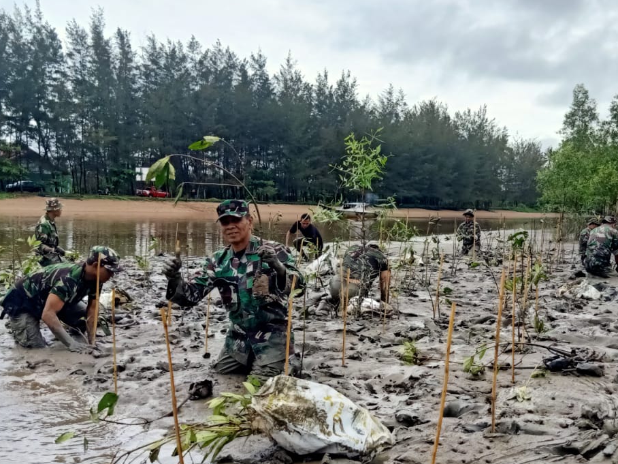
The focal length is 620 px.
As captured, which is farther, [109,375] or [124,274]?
[124,274]

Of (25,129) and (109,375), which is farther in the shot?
(25,129)

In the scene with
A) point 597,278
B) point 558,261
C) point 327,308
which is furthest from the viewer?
point 558,261

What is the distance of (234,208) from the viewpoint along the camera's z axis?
533 cm

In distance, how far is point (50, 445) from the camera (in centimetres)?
418

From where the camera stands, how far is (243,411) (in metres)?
3.77

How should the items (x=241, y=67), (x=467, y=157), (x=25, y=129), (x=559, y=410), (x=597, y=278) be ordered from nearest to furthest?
(x=559, y=410)
(x=597, y=278)
(x=25, y=129)
(x=241, y=67)
(x=467, y=157)

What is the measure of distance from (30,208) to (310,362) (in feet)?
91.5

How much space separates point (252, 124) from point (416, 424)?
42.2 metres

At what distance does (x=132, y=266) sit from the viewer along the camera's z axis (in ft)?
44.4

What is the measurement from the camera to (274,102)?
47.2 meters

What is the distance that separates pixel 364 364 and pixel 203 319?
3.22m

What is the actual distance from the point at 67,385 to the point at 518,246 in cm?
541

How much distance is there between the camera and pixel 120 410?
16.0 ft

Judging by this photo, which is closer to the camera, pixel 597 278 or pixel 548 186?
pixel 597 278

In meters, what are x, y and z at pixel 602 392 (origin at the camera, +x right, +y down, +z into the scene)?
(2.24, 1.23, 4.46)

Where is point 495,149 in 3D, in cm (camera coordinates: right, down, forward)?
(2224, -979, 7142)

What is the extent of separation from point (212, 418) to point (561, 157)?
99.0ft

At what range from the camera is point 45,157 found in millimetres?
41425

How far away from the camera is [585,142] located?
36.6 meters

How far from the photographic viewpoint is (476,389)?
477 cm

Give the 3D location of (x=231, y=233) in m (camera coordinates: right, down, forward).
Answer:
(-0.65, 0.02, 5.43)

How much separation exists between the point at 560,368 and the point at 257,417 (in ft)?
9.22
